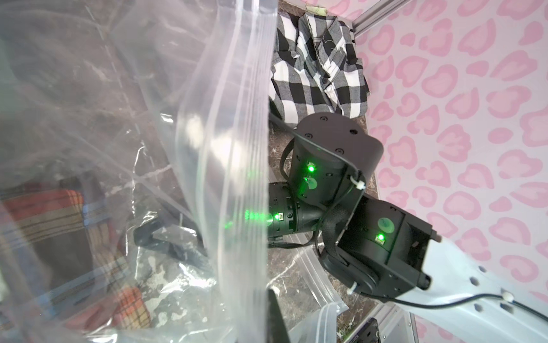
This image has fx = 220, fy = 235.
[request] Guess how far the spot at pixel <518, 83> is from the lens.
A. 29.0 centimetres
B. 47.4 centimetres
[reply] B.
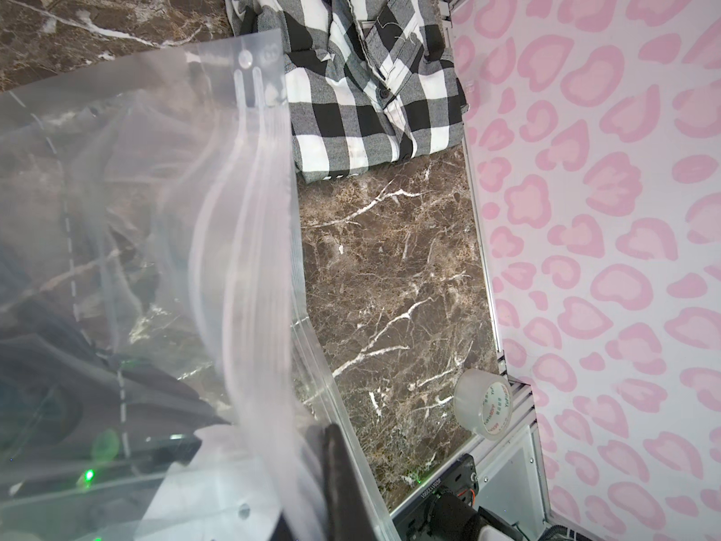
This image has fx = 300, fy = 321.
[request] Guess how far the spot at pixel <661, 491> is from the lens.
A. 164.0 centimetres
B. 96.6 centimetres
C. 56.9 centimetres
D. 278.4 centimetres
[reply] C.
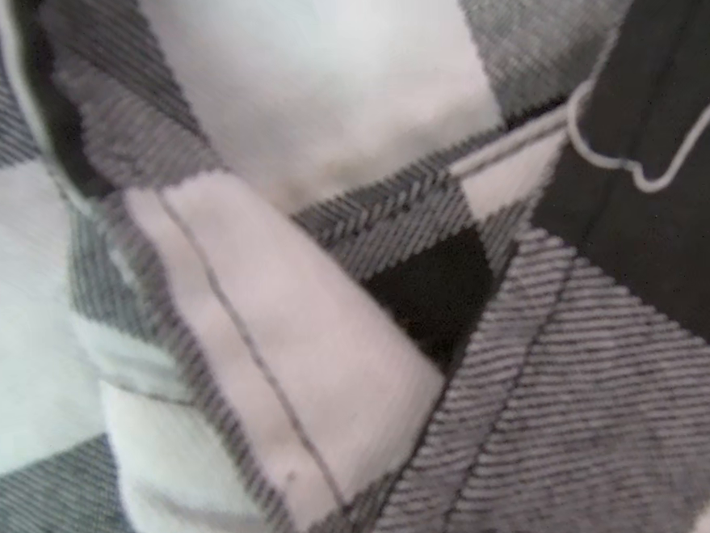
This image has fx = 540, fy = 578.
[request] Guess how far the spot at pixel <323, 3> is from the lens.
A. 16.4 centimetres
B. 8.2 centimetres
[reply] B.
